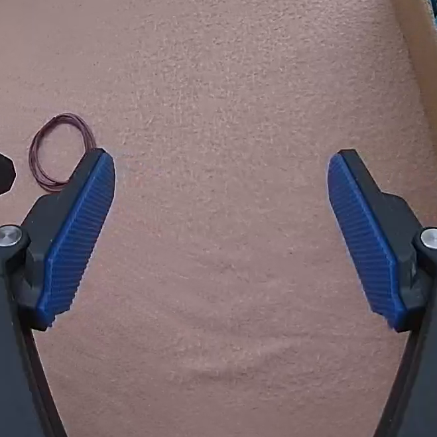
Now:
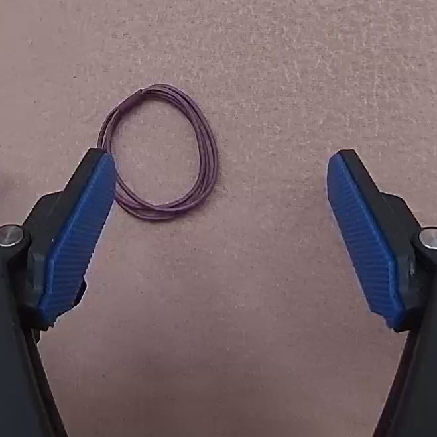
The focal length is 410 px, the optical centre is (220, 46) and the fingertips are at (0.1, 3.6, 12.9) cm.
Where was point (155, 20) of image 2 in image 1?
[66, 78]
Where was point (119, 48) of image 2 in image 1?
[40, 98]
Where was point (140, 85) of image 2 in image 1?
[54, 116]
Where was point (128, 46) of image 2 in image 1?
[47, 96]
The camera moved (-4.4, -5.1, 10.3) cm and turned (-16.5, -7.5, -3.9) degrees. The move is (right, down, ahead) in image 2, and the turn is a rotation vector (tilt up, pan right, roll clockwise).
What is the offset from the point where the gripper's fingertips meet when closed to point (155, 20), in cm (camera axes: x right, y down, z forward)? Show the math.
Match in image 1: (66, 78)
Lens distortion: small
Corrected for the turn = (66, 78) rotated by (16.5, 7.5, 3.9) degrees = (125, -49)
Shift in y = -49 - 20 = -69 px
Pixels from centre = -49 - 46 = -95 px
Depth = (focal length * move down - pixels from centre * move ahead) / shift = (410 * (-5.1) - (-95) * 10.3) / (-69) = (-2091 - (-978.5)) / (-69) = -1112.5 / (-69) = 16.1 cm
Right of the camera = (x - centre x) * depth / focal length = (155 - 220) * 16.1 / 410 = -2.6 cm
Down from the camera = (y - centre y) * depth / focal length = (20 - 46) * 16.1 / 410 = -1.0 cm
Offset = (right, down, depth) - fingertips = (-2.6, -1.0, 16.1) - (0.1, 3.6, 12.9) = (-2.7, -4.6, 3.2) cm
Would closing now pinch that exact spot? no
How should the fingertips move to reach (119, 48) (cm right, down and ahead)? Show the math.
Match in image 1: (40, 98)
Lens distortion: large, but it has little effect on this depth
Corrected for the turn = (40, 98) rotated by (16.5, 7.5, 3.9) degrees = (101, -31)
Shift in y = -31 - 48 = -79 px
Pixels from centre = -31 - 46 = -77 px
Depth = (focal length * move down - pixels from centre * move ahead) / shift = (410 * (-5.1) - (-77) * 10.3) / (-79) = (-2091 - (-793.1)) / (-79) = -1297.9 / (-79) = 16.4 cm
Right of the camera = (x - centre x) * depth / focal length = (119 - 220) * 16.4 / 410 = -4.0 cm
Down from the camera = (y - centre y) * depth / focal length = (48 - 46) * 16.4 / 410 = 0.1 cm
Offset = (right, down, depth) - fingertips = (-4.0, 0.1, 16.4) - (0.1, 3.6, 12.9) = (-4.1, -3.5, 3.5) cm
Would closing now pinch that exact spot? no
